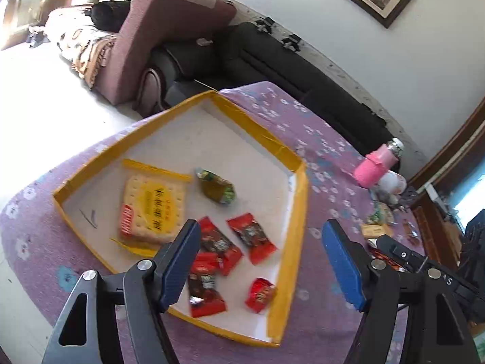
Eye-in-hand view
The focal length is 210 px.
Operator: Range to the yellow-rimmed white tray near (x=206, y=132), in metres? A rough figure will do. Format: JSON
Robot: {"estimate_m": 0.33}
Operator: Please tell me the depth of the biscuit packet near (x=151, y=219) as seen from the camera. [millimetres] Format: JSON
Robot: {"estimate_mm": 168}
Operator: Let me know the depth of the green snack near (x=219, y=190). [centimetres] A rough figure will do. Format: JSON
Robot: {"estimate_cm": 24}
